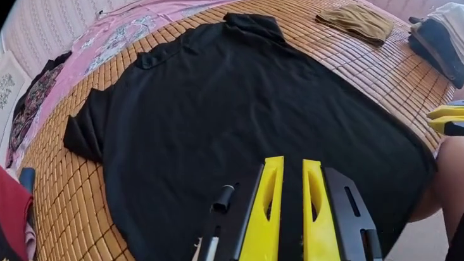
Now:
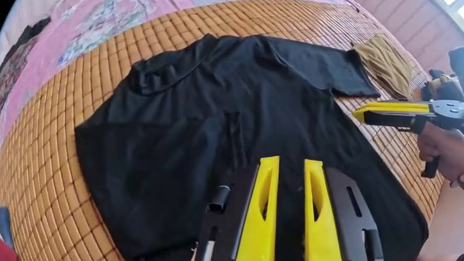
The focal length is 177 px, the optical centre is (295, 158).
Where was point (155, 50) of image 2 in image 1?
[153, 46]
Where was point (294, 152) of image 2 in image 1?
[248, 80]
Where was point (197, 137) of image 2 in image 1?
[175, 83]
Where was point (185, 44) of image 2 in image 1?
[174, 38]
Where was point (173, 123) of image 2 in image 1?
[160, 80]
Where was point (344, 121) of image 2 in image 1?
[300, 57]
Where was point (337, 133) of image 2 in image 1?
[292, 65]
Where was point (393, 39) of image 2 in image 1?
[374, 8]
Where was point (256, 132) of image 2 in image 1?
[218, 73]
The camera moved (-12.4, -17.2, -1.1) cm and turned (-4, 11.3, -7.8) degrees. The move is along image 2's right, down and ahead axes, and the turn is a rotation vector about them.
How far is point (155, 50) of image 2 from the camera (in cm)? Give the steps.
Match in image 1: (153, 46)
Lens distortion: too large to triangulate
Depth by eye ≈ 25.7 cm
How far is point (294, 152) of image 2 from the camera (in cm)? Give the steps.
Match in image 1: (248, 80)
Lens distortion: too large to triangulate
Depth by eye ≈ 28.9 cm
